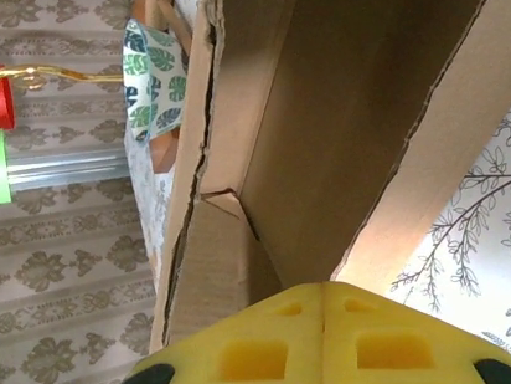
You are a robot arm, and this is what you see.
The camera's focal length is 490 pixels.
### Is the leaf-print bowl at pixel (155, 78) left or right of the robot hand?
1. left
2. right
1

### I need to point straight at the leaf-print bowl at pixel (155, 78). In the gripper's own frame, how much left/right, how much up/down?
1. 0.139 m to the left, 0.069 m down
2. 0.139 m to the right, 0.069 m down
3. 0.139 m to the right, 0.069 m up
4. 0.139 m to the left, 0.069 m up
1

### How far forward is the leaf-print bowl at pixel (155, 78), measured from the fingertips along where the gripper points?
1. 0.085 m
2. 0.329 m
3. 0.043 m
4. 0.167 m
2

